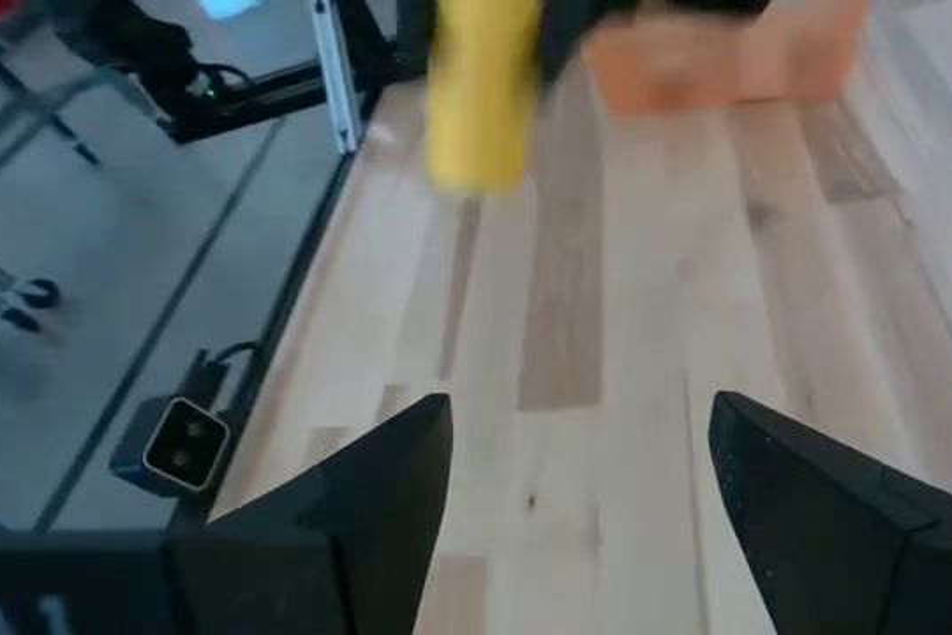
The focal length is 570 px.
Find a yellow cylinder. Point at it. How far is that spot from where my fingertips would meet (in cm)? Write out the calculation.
Where the fingertips would meet: at (582, 421), depth ~ 10.9 cm
Yellow cylinder: at (482, 59), depth ~ 15.0 cm
Ahead = object depth - fingertip depth = 15.0 - 10.9 = 4.1 cm
Right of the fingertips ~ -2.2 cm
Down from the fingertips ~ -8.8 cm
Straight-line distance = sqrt(ahead**2 + right**2 + down**2) = sqrt(4.1**2 + (-2.2)**2 + (-8.8)**2) = 10.0 cm
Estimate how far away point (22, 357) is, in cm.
221.8
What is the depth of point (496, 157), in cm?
16.4
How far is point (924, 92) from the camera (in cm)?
35.7
